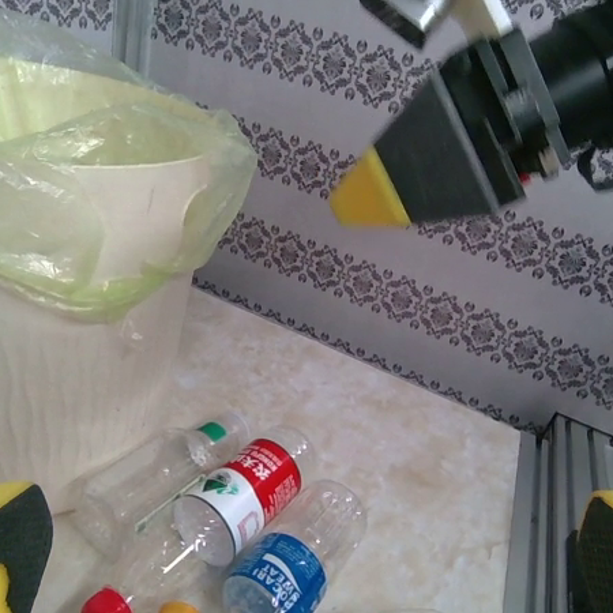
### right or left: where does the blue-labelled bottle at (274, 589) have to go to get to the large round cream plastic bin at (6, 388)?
Left

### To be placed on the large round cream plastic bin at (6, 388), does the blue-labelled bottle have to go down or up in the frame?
Up

